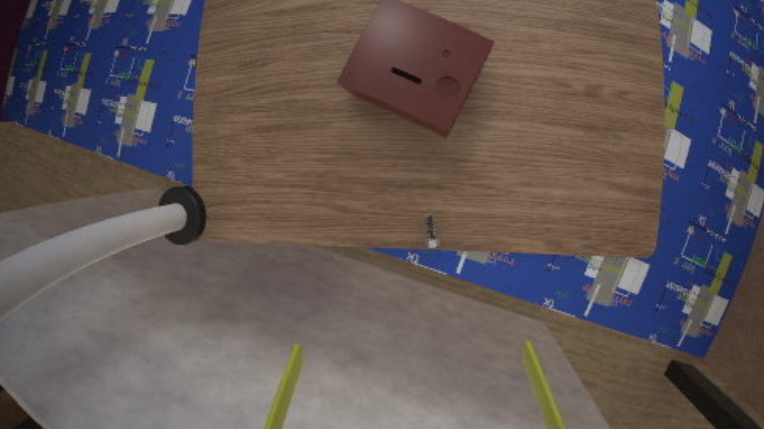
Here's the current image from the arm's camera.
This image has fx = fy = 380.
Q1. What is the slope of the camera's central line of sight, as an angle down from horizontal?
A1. 79°

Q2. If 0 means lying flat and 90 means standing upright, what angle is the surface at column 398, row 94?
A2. 0°

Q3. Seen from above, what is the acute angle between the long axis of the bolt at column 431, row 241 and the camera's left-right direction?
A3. 79°

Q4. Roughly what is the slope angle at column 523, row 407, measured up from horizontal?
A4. 90°

